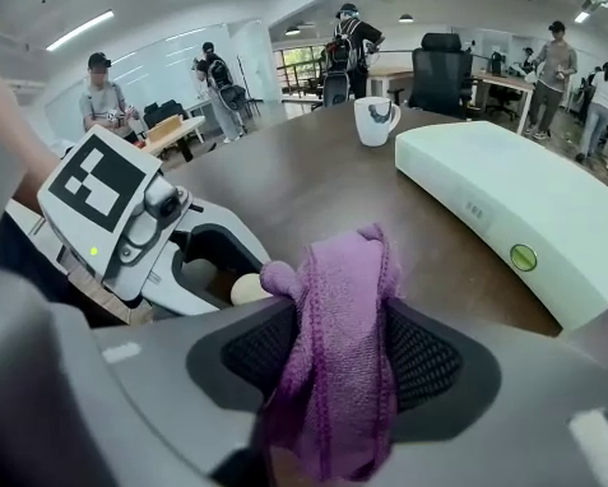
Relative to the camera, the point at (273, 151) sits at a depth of 46 cm.
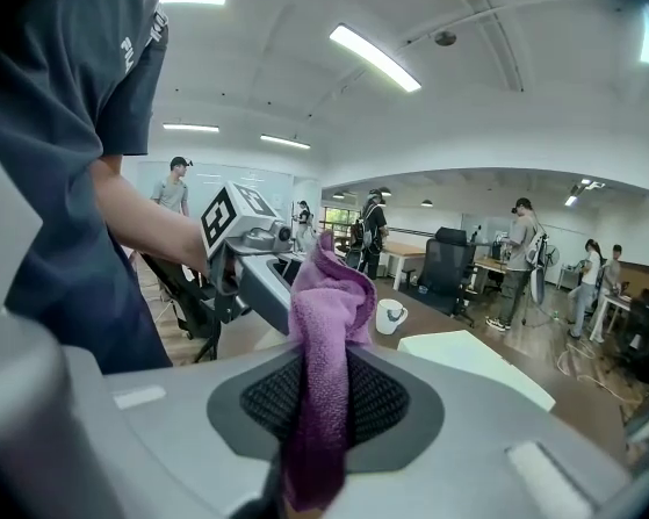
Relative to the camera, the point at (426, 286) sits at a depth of 180 cm.
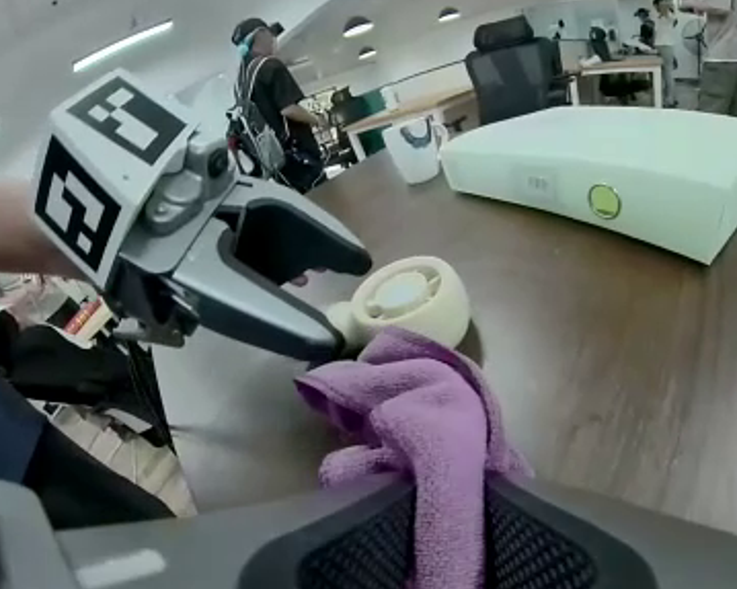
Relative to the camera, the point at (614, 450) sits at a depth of 9 cm.
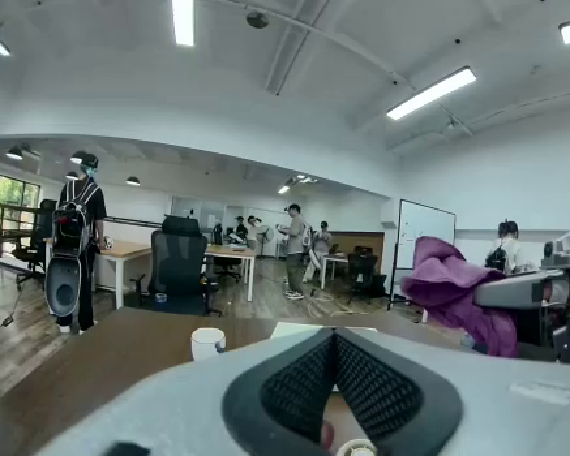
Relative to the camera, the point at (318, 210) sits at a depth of 589 cm.
